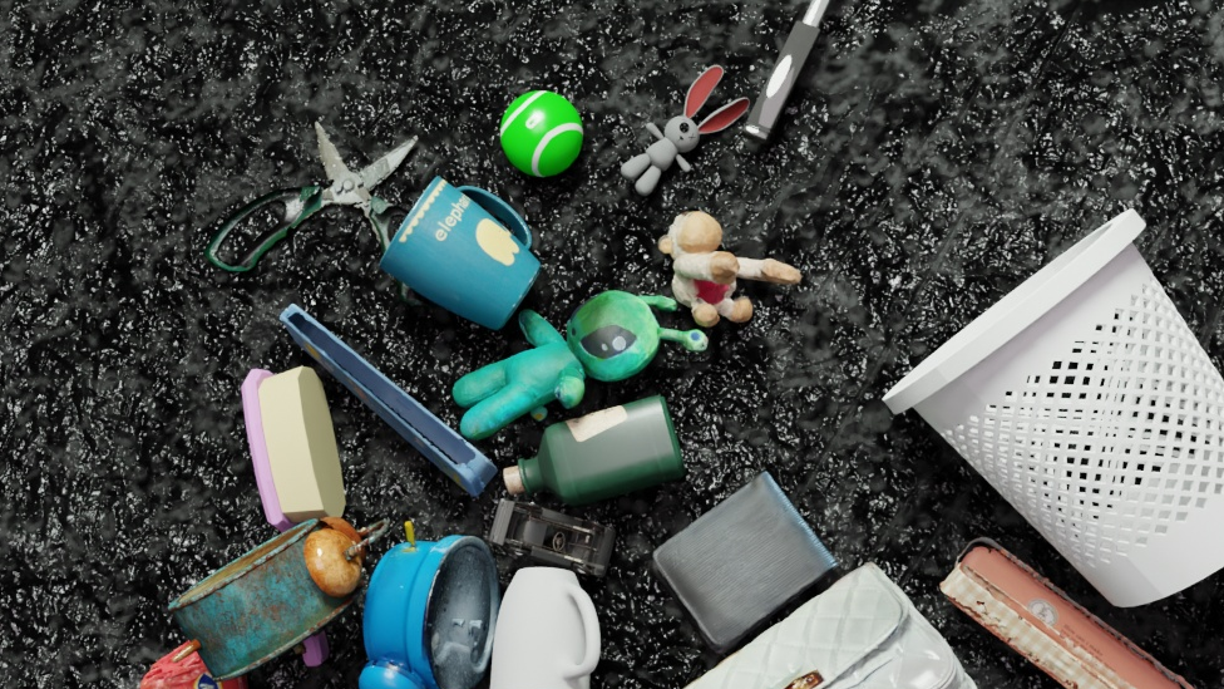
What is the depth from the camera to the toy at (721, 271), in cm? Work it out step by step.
Opposite edges: (681, 213), (795, 284)
Physical size across the view ≈ 10.2 cm
Apparent size = sqrt((795 - 681)^2 + (284 - 213)^2) = 134 px
Focal length ≈ 1150 px
Depth = focal length * physical size / apparent size = 1150 * 10.2 / 134 = 87.5 cm
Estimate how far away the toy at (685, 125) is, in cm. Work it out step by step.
Opposite edges: (638, 194), (744, 97)
Physical size across the view ≈ 11.3 cm
Apparent size = sqrt((744 - 638)^2 + (194 - 97)^2) = 144 px
Depth = focal length * physical size / apparent size = 1150 * 11.3 / 144 = 90.2 cm
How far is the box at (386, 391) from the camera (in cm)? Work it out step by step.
Opposite edges: (283, 310), (487, 484)
Physical size across the view ≈ 20.7 cm
Apparent size = sqrt((487 - 283)^2 + (484 - 310)^2) = 268 px
Depth = focal length * physical size / apparent size = 1150 * 20.7 / 268 = 88.8 cm
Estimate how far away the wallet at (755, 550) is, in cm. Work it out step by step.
Opposite edges: (684, 607), (801, 516)
Physical size across the view ≈ 10.9 cm
Apparent size = sqrt((801 - 684)^2 + (607 - 516)^2) = 148 px
Depth = focal length * physical size / apparent size = 1150 * 10.9 / 148 = 84.7 cm
